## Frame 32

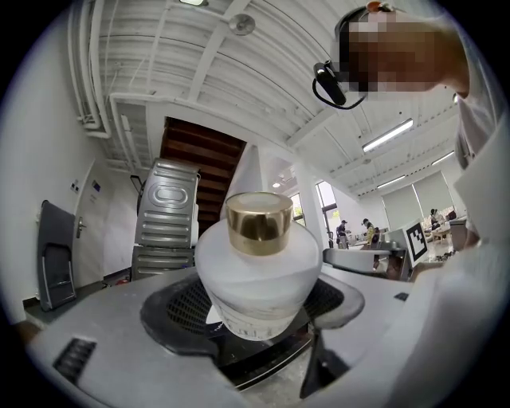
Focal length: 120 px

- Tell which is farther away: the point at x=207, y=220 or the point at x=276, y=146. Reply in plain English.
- It would be the point at x=207, y=220.
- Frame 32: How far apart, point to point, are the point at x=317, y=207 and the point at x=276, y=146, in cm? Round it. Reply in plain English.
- ~119 cm
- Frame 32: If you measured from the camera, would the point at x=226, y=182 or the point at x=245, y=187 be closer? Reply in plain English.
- It's the point at x=245, y=187.
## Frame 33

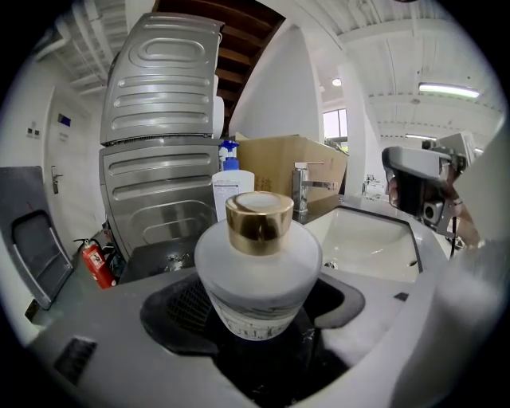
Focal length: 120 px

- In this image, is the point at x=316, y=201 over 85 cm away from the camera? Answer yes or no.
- No
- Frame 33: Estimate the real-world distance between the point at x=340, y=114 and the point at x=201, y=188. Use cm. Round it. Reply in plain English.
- Approximately 714 cm.
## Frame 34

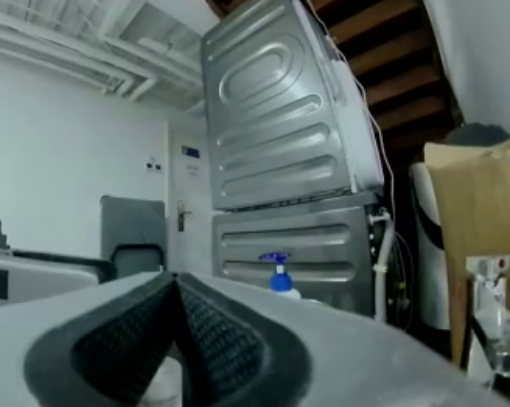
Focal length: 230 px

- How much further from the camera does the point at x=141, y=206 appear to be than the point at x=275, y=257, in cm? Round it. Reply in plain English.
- Just about 160 cm.
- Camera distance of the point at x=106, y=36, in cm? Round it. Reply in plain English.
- Estimated at 126 cm.
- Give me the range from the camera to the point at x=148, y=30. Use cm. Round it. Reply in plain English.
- I'd estimate 161 cm.
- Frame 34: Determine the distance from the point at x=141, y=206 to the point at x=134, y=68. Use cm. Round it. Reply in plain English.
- Around 130 cm.
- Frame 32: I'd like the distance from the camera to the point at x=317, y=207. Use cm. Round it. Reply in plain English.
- Close to 179 cm.
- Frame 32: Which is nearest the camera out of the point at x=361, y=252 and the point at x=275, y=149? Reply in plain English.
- Closer: the point at x=361, y=252
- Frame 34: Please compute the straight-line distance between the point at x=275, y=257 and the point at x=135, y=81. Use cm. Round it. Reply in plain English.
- I'd say 234 cm.
